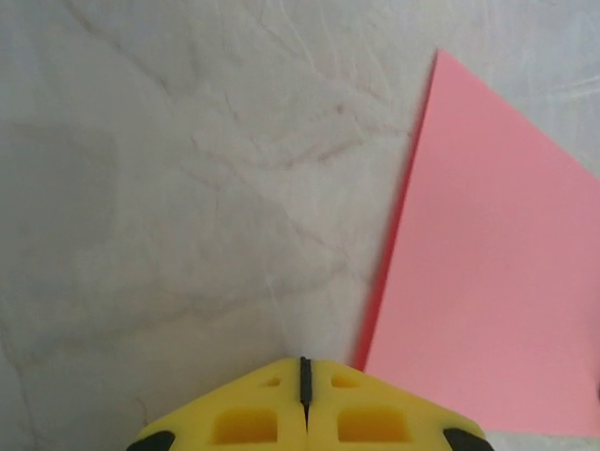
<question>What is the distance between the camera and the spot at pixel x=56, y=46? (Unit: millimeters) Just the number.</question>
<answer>67</answer>
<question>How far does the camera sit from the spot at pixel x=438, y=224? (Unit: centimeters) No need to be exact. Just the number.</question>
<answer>12</answer>
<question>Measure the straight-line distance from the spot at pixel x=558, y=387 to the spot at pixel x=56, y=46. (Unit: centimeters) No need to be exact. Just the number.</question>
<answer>19</answer>
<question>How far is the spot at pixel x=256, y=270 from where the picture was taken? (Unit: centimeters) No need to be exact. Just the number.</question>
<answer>9</answer>
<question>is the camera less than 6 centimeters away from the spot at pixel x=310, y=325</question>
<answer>No.</answer>
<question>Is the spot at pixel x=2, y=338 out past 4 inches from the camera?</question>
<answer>No.</answer>
